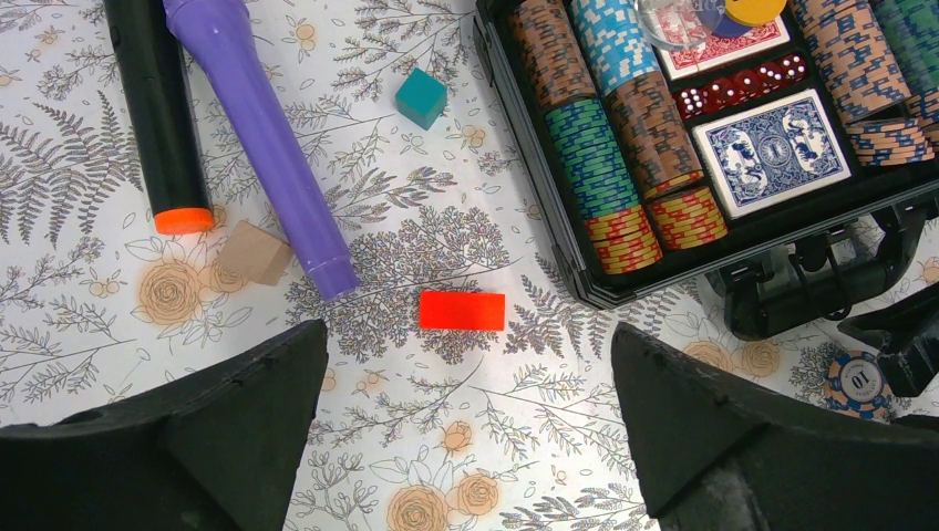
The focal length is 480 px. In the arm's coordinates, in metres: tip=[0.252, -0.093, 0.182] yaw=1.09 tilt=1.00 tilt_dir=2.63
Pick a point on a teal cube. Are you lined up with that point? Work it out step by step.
Teal cube: at (422, 94)
Going straight down, the gripper lands at: (456, 331)
Offset right in the image: about -0.024 m
Offset up in the image: about 0.152 m
Image right, in the arm's axes = (cos(yaw), sin(yaw)) = (cos(1.09), sin(1.09)) = (0.462, 0.887)
Image up, in the arm's axes = (-sin(yaw), cos(yaw)) = (-0.887, 0.462)
Move = offset right * image right + offset up * image up = -0.024 * (0.462, 0.887) + 0.152 * (-0.887, 0.462) = (-0.146, 0.049) m
Target = tip + move = (0.252, -0.093) + (-0.146, 0.049) = (0.106, -0.044) m
Distance to move = sqrt((-0.146)^2 + 0.049^2) = 0.154 m
Lined up (within 0.02 m)? 0.154 >= 0.02, so no
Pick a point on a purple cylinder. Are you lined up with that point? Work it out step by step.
Purple cylinder: at (209, 22)
Going straight down, the gripper lands at: (456, 331)
Offset right in the image: about -0.153 m
Offset up in the image: about 0.186 m
Image right, in the arm's axes = (cos(yaw), sin(yaw)) = (cos(1.09), sin(1.09)) = (0.462, 0.887)
Image up, in the arm's axes = (-sin(yaw), cos(yaw)) = (-0.887, 0.462)
Move = offset right * image right + offset up * image up = -0.153 * (0.462, 0.887) + 0.186 * (-0.887, 0.462) = (-0.236, -0.050) m
Target = tip + move = (0.252, -0.093) + (-0.236, -0.050) = (0.016, -0.143) m
Distance to move = sqrt((-0.236)^2 + (-0.050)^2) = 0.241 m
Lined up (within 0.02 m)? 0.241 >= 0.02, so no
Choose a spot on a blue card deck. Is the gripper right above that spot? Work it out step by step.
Blue card deck: at (771, 149)
Going straight down, the gripper lands at: (456, 331)
Offset right in the image: about 0.207 m
Offset up in the image: about 0.120 m
Image right, in the arm's axes = (cos(yaw), sin(yaw)) = (cos(1.09), sin(1.09)) = (0.462, 0.887)
Image up, in the arm's axes = (-sin(yaw), cos(yaw)) = (-0.887, 0.462)
Move = offset right * image right + offset up * image up = 0.207 * (0.462, 0.887) + 0.120 * (-0.887, 0.462) = (-0.011, 0.239) m
Target = tip + move = (0.252, -0.093) + (-0.011, 0.239) = (0.241, 0.146) m
Distance to move = sqrt((-0.011)^2 + 0.239^2) = 0.239 m
Lined up (within 0.02 m)? 0.239 >= 0.02, so no
